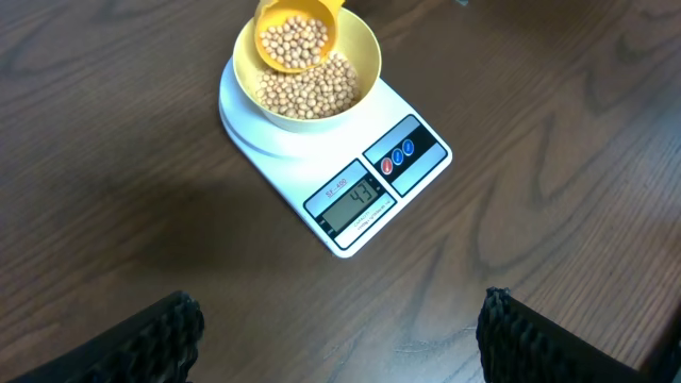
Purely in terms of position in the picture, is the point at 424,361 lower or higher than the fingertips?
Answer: Lower
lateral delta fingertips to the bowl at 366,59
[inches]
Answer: 0.8 inches right
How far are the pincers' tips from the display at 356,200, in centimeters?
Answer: 21.9 centimeters
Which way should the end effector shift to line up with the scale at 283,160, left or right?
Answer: Left
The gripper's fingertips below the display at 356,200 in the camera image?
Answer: Yes
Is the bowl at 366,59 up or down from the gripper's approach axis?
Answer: Up
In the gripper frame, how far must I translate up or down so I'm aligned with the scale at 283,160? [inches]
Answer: 1.6 inches down
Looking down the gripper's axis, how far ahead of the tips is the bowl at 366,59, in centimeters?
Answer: 25.7 centimeters
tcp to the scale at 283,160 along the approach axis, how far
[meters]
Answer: 0.224 meters
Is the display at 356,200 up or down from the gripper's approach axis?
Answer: Down
